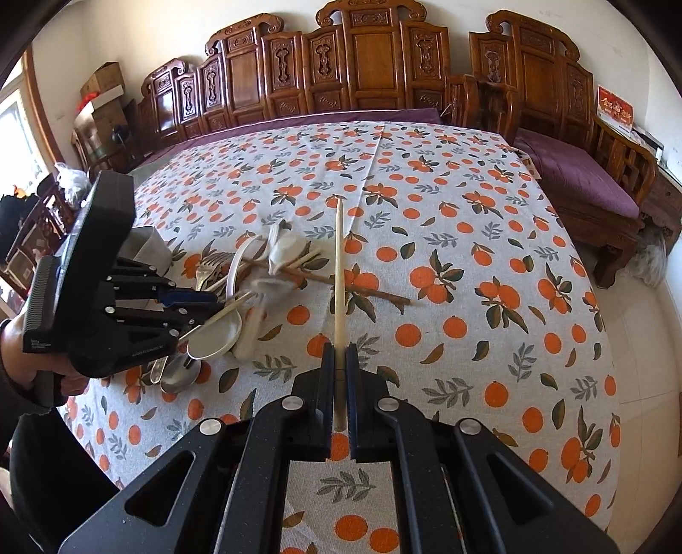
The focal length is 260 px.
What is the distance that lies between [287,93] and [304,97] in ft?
0.33

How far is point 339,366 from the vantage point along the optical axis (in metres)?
0.11

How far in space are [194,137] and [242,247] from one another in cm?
164.4

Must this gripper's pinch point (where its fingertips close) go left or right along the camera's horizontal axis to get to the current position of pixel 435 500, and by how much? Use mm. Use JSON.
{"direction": "right", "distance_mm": 19}

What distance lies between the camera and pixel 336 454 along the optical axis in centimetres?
15.4

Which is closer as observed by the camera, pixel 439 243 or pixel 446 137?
pixel 439 243

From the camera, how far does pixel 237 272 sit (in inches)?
9.80

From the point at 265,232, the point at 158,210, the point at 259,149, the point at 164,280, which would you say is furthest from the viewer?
the point at 259,149

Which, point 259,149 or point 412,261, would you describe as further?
point 259,149

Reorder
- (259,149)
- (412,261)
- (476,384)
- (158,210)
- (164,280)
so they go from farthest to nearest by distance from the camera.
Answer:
(259,149) → (158,210) → (412,261) → (164,280) → (476,384)

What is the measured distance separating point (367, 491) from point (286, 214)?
31.8 centimetres

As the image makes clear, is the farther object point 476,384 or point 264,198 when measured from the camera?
point 264,198

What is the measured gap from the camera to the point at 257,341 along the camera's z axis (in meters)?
0.22

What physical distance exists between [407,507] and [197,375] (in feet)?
0.70

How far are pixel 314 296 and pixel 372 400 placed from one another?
16.3cm

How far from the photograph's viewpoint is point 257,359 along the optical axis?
20.8 cm

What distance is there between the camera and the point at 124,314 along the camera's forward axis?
135 millimetres

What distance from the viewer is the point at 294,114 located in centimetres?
113.1

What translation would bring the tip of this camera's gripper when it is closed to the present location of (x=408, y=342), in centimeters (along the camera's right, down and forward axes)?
(5.4, 0.7, 7.2)

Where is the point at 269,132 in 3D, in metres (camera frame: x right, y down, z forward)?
(-0.194, -0.429, 0.616)

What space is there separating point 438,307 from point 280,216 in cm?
22.9

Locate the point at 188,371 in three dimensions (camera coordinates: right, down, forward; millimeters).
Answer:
(-138, 77, 202)

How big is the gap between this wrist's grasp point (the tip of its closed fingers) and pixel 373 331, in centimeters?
8.7

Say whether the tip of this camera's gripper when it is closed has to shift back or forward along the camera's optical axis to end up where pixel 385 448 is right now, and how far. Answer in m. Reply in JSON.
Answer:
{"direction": "back", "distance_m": 0.065}

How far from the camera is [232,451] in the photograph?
2.49 inches

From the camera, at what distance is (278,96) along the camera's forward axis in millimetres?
1073

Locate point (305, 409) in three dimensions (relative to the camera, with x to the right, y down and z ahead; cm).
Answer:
(-1.1, 3.9, 7.7)
